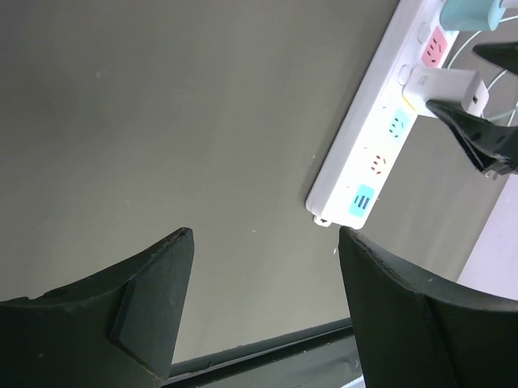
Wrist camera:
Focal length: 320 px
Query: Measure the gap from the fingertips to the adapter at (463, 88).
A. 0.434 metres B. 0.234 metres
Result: B
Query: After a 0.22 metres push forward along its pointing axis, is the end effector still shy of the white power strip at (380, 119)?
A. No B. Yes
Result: A
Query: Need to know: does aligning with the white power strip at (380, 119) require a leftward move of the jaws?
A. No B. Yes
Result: A
